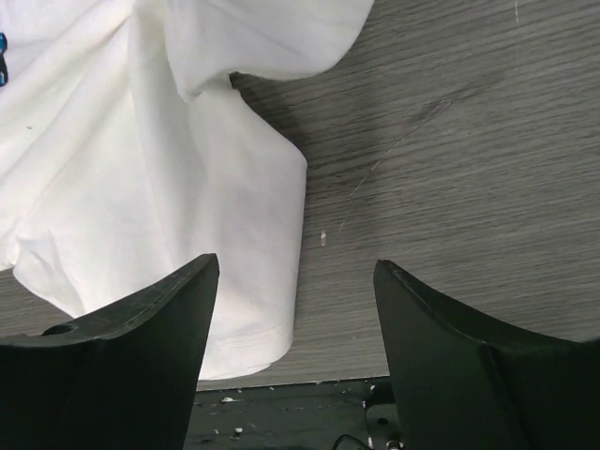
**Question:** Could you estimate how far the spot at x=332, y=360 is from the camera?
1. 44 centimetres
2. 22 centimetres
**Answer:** 2

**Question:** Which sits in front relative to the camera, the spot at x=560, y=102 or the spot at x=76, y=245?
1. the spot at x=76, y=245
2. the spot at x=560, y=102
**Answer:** 2

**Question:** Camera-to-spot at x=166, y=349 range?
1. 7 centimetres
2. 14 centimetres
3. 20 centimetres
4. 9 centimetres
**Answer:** 4

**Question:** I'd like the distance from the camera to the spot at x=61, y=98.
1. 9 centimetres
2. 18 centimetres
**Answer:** 2

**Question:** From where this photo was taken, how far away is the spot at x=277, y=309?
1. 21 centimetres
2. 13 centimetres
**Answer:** 1

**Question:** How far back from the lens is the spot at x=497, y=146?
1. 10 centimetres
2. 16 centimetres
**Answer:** 2

